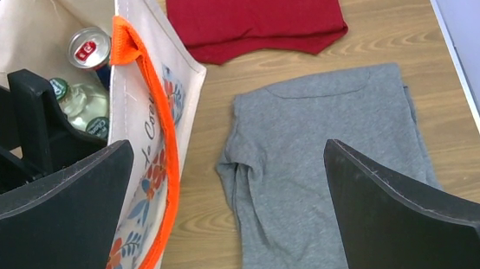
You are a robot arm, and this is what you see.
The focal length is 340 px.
left or right of the gripper, the can located at (90, 43)? left
left or right of the gripper, the bag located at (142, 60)? left
left or right of the gripper, the green bottle located at (84, 102)? left
